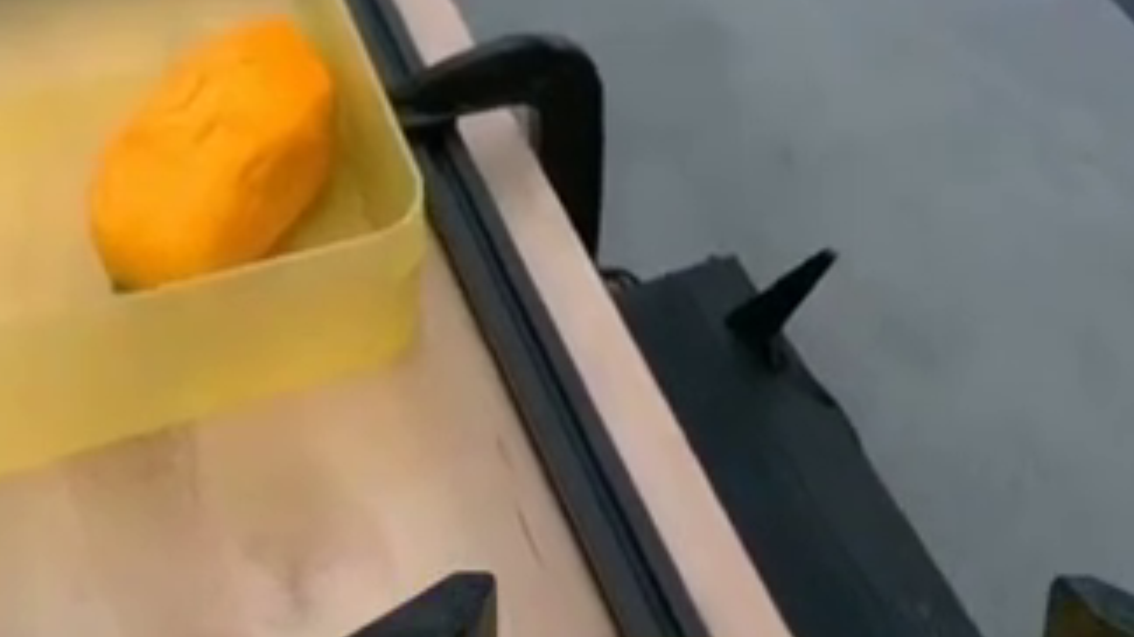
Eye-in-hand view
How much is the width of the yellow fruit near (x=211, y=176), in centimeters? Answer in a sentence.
In reality, the yellow fruit near (x=211, y=176) is 5.8 cm wide.
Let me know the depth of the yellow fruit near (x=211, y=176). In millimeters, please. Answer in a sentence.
The yellow fruit near (x=211, y=176) is at a depth of 350 mm.
